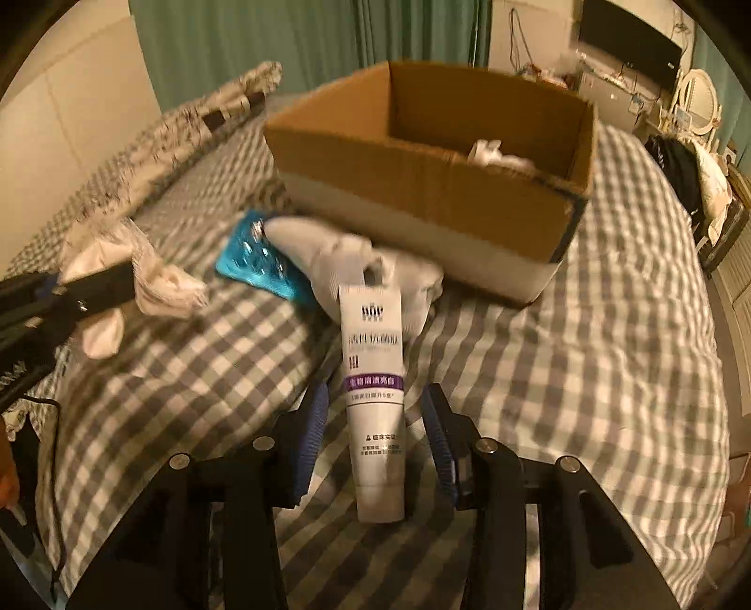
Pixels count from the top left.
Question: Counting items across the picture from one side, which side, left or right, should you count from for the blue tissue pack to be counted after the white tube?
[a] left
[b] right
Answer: b

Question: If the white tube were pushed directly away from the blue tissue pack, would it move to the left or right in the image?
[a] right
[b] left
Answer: a

